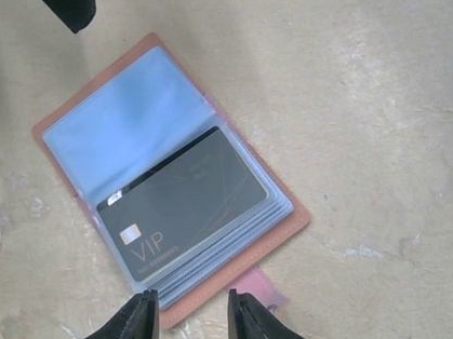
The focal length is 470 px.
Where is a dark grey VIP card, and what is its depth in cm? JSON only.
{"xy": [199, 190], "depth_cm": 26.1}
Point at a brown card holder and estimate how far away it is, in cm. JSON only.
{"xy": [294, 222], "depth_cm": 26.2}
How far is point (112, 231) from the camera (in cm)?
26.5
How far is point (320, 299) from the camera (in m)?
0.252
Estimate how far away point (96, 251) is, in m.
0.283
